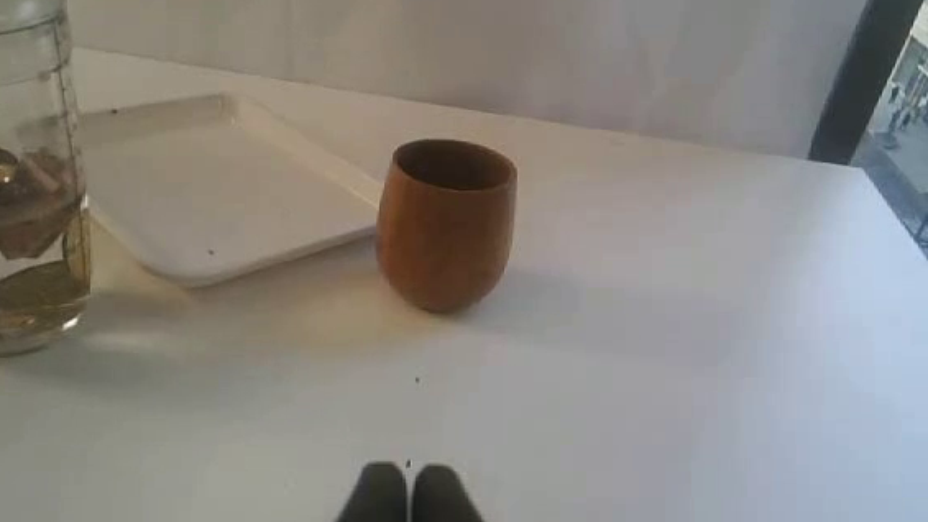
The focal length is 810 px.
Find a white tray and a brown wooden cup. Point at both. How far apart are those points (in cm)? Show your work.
White tray: at (211, 189), depth ~ 53.7 cm
Brown wooden cup: at (447, 202), depth ~ 39.5 cm
Gap across the image ~ 15.2 cm
Depth gap = 53.7 - 39.5 = 14.2 cm
Straight-line distance = sqrt(gap across the image**2 + depth gap**2) = sqrt(15.2**2 + 14.2**2) = 20.8 cm
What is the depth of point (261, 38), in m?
0.72
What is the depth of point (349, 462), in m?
0.34
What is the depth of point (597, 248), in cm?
52.6
